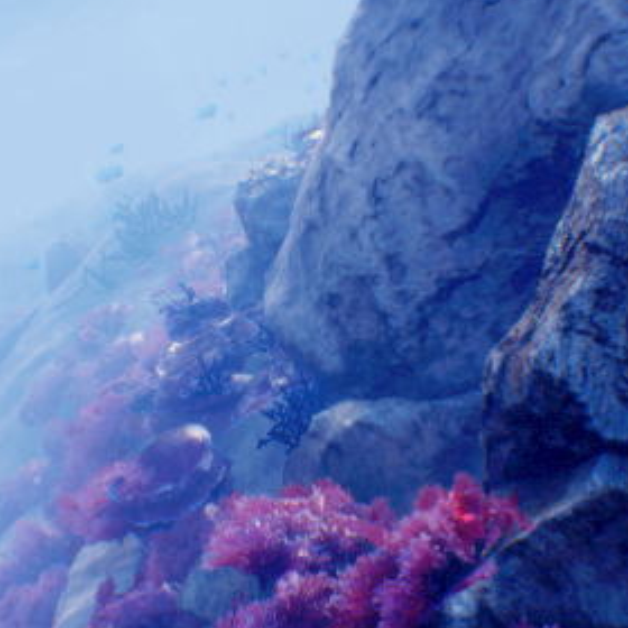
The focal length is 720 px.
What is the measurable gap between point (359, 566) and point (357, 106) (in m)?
4.46

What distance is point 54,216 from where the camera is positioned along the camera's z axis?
30.9 m

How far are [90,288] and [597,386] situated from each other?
15.8 metres

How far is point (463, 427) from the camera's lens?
19.6 ft

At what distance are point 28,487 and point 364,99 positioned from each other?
34.4ft

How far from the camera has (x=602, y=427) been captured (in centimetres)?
358

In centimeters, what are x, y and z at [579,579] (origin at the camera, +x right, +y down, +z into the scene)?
(125, 125, 356)

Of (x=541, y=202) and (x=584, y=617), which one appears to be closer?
(x=584, y=617)

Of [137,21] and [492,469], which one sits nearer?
[492,469]

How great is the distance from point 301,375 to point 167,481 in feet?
5.62

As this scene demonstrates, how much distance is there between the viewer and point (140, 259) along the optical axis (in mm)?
18986

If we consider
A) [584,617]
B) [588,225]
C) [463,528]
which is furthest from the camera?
[463,528]

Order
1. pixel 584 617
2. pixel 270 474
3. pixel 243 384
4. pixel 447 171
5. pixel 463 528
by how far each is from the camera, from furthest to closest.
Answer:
pixel 243 384 > pixel 270 474 > pixel 447 171 > pixel 463 528 > pixel 584 617

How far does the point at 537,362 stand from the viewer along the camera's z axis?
3.82m

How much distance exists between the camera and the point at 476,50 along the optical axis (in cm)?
585

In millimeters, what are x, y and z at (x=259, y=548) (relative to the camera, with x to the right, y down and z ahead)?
(-393, 1581, 4930)

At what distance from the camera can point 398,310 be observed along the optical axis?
6369 millimetres

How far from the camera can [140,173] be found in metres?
29.4

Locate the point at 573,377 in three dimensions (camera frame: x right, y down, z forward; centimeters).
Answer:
(125, 30, 362)

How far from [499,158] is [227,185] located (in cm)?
1475

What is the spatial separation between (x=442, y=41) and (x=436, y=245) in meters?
1.73

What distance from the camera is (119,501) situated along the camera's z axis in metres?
7.44
